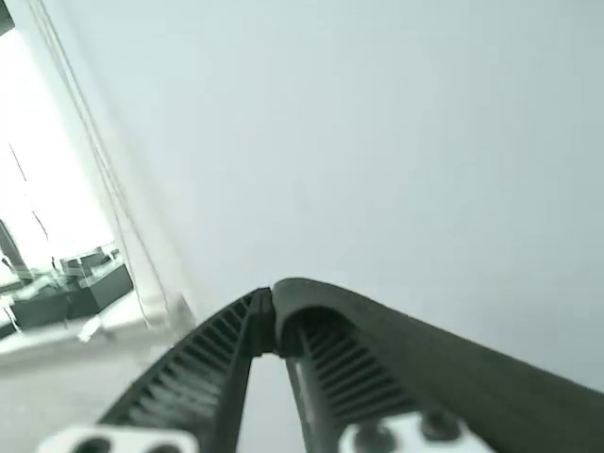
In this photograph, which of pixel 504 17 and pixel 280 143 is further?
pixel 280 143

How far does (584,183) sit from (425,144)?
0.165 m

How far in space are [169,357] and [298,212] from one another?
1.375ft

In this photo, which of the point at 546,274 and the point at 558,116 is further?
the point at 546,274

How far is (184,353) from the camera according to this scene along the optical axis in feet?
0.326

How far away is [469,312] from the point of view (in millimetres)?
509

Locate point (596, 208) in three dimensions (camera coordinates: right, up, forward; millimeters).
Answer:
(308, 20, 444)

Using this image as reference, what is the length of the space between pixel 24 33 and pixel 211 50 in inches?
8.60

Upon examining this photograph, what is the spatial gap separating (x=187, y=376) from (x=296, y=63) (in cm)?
42.0

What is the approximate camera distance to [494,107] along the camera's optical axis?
0.437m

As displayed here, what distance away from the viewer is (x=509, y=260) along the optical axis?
480mm

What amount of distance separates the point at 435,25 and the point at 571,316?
351 mm

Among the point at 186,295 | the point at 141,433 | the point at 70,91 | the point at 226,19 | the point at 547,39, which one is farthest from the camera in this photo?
the point at 186,295

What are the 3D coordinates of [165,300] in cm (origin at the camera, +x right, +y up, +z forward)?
(-18.9, -10.3, 59.8)

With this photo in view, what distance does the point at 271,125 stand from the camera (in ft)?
1.587

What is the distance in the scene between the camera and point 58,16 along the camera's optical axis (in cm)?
47.7

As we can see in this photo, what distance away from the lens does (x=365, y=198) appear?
493 millimetres

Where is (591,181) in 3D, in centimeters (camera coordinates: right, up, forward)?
(29.8, 4.7, 43.8)

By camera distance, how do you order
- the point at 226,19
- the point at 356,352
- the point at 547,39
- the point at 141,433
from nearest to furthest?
the point at 141,433, the point at 356,352, the point at 547,39, the point at 226,19

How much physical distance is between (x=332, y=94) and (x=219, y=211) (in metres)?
0.198

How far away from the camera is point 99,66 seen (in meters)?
0.493

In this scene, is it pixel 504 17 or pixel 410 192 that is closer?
pixel 504 17

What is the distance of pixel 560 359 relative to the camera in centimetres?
50.0
